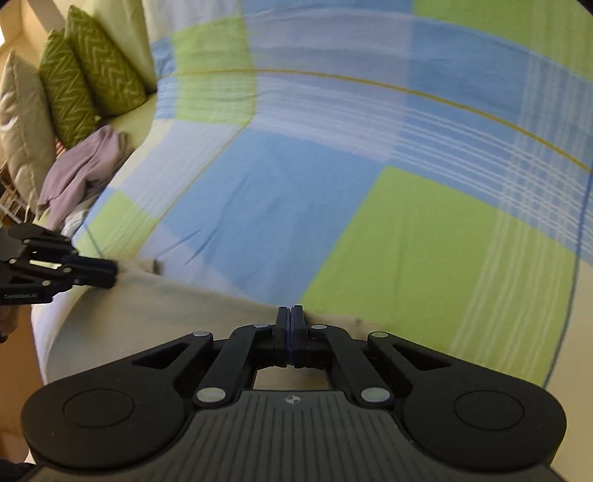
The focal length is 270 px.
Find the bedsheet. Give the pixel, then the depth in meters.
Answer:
[297, 208], 0.215 meters

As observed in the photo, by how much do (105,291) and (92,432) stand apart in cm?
23.3

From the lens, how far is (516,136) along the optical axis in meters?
0.15

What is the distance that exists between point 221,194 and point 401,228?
6.38 inches

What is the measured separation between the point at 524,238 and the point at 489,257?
3.6cm

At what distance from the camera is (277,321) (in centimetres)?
11.8

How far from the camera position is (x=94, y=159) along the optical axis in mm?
414

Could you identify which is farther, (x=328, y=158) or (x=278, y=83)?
(x=278, y=83)

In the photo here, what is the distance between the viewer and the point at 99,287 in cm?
21.6

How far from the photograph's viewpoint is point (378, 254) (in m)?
0.18

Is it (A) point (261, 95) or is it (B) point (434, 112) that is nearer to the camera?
(B) point (434, 112)

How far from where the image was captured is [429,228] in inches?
6.80

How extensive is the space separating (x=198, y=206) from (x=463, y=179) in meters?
0.23

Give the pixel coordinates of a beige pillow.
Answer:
(22, 130)

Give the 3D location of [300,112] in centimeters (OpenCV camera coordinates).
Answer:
(0.7, -14.3, 26.1)

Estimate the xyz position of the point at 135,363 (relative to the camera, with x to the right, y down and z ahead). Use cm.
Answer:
(-4.6, 3.3, 6.7)

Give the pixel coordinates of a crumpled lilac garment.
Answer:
(85, 163)

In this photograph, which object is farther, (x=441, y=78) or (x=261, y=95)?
(x=261, y=95)

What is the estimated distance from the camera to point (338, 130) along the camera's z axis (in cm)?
24.0

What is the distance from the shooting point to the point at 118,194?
339mm
